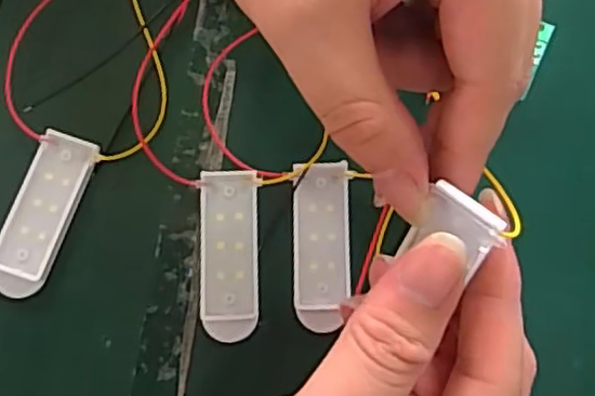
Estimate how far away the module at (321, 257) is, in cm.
24.9
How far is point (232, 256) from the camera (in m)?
0.25
